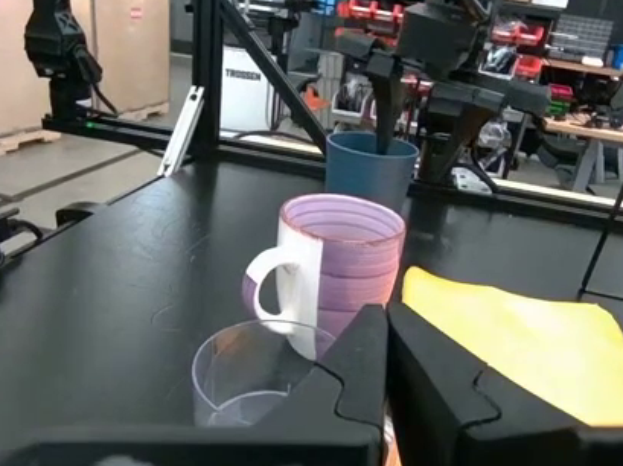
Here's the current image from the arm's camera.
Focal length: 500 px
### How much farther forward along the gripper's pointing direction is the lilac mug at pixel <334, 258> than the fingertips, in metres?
0.185 m

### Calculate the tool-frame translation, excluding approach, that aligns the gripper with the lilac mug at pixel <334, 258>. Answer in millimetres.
11 mm to the left, then 62 mm down

